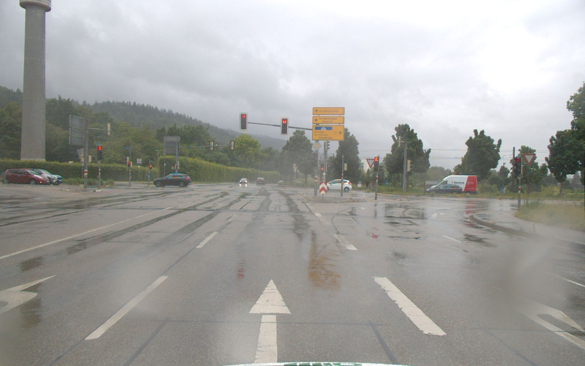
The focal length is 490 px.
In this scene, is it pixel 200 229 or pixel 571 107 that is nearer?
pixel 200 229

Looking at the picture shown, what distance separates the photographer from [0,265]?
8158 millimetres

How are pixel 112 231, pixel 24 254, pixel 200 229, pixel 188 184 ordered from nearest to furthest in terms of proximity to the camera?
pixel 24 254
pixel 112 231
pixel 200 229
pixel 188 184

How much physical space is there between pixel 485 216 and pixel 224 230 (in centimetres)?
1439

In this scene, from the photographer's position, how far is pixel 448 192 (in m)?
50.6

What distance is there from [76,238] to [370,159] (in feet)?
100

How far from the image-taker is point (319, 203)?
98.5 ft

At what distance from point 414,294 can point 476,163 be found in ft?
218

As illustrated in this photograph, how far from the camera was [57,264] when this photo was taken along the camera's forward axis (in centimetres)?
840

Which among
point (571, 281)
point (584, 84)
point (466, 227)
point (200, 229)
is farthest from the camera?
point (584, 84)

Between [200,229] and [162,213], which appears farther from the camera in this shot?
[162,213]

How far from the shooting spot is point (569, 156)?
6570 cm

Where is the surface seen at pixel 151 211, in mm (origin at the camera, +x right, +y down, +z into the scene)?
(-5839, 1205, 19659)

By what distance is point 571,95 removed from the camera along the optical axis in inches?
1321

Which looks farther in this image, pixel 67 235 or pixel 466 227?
pixel 466 227

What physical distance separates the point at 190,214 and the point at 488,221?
1231 centimetres

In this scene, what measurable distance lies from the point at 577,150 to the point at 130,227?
6728 cm

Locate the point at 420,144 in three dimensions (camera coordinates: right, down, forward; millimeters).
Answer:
(18268, -4969, 72737)

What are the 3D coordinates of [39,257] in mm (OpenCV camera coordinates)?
(-4735, 1354, 9034)

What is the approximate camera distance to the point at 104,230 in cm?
1307

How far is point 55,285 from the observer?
683 cm

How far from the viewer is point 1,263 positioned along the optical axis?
27.5ft

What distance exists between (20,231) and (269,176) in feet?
91.2
